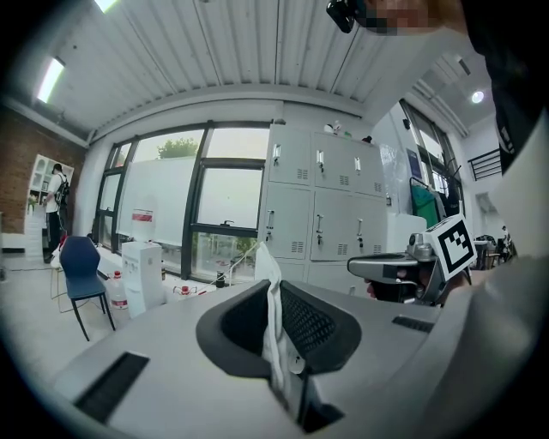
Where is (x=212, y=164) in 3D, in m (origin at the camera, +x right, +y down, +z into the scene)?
(-0.798, -0.687, 1.539)

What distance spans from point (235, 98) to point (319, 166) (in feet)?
5.149

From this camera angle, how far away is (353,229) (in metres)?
0.782

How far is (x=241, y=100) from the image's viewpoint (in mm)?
1353

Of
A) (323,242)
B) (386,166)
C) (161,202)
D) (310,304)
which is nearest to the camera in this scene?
(310,304)

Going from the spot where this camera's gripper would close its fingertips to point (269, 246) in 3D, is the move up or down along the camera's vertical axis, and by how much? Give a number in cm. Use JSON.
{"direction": "down", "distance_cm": 12.6}

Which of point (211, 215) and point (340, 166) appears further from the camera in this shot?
point (211, 215)

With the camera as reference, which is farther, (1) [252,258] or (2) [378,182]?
(1) [252,258]

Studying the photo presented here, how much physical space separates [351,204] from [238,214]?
1.212 metres

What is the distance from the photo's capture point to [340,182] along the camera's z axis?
809 millimetres

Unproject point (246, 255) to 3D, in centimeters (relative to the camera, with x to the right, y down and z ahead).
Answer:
(-33.3, 48.9, 155.4)

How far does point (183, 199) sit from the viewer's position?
156.3 centimetres

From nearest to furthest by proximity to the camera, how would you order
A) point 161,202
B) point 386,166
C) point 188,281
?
point 386,166 → point 188,281 → point 161,202

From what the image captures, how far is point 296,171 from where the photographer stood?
2.648ft

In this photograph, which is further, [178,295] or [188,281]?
[188,281]

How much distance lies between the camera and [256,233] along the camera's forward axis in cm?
150.7

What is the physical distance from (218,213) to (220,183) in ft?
1.274

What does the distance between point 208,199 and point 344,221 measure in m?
1.521

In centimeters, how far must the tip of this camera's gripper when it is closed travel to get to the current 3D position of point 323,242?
73.5

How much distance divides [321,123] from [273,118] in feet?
2.227

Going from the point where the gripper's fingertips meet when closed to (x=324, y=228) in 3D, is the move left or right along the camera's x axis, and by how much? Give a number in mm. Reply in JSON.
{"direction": "right", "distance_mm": 313}

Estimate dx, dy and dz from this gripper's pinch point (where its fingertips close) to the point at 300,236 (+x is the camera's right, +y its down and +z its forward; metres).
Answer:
(0.157, 0.066, 0.661)

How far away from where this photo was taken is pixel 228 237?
1.570 metres

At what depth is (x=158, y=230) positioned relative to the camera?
152.6cm

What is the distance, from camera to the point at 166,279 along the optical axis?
1.280 m

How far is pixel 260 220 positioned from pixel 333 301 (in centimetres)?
71.3

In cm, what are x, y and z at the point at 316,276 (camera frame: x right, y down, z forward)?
(26.8, 37.7, 75.1)
